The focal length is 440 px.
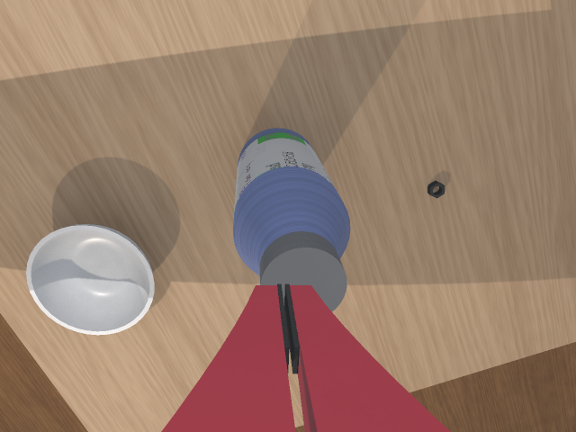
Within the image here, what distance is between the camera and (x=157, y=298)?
0.32 meters

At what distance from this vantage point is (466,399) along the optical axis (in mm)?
1654

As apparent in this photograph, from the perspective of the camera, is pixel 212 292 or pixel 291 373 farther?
pixel 291 373

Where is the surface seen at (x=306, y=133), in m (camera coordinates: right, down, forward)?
(0.011, -0.052, 0.283)

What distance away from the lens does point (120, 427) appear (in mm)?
364

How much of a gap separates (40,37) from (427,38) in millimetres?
227

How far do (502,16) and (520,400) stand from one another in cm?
176.7

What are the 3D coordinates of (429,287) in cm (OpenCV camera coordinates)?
(10.4, 5.3, 33.5)

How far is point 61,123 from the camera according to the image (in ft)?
0.87

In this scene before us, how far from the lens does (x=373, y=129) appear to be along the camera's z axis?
0.29 metres

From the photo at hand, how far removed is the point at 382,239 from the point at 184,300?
0.15 metres

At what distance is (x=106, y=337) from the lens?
12.94 inches

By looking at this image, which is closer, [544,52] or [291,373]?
[544,52]

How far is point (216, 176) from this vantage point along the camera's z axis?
0.946 ft

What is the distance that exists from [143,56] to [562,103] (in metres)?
0.26

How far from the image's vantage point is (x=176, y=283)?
31.6 cm
